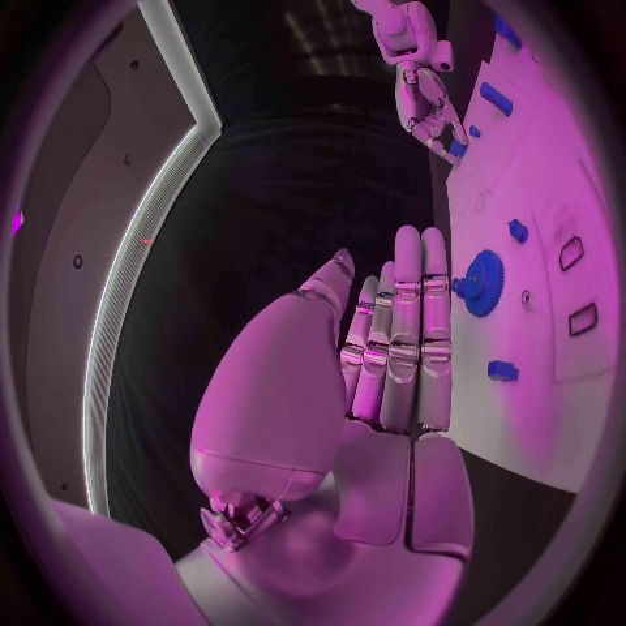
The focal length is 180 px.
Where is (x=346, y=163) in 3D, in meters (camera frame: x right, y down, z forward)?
(0.127, -0.530, 0.667)

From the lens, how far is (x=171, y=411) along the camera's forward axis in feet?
1.918

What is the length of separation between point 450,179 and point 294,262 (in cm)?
50.9

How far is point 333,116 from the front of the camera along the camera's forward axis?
752 millimetres

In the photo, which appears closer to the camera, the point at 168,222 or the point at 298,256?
the point at 298,256

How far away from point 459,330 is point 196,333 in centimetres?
82.8

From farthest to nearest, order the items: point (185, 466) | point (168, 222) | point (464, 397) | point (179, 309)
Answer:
point (168, 222) > point (179, 309) > point (185, 466) > point (464, 397)

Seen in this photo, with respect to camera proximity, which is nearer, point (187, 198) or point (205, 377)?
point (205, 377)

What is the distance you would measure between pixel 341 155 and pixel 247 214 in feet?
1.563

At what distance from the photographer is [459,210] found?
0.219 metres

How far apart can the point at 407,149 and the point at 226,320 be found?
3.303ft

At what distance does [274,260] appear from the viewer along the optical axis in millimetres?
635

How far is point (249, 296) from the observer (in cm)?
62.5

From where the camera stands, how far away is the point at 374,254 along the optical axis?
56.7 centimetres

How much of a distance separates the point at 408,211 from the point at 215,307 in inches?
31.78

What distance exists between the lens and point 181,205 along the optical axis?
0.854 m

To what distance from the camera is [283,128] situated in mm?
803

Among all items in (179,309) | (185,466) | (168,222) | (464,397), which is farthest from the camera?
(168,222)

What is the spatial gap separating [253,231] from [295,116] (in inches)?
27.71

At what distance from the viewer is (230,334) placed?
61.0 centimetres

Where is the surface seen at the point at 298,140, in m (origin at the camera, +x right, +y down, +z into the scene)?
(-0.101, -0.730, 0.754)

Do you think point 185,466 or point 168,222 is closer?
point 185,466

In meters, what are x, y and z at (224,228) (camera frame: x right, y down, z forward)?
(-0.427, -0.316, 0.719)
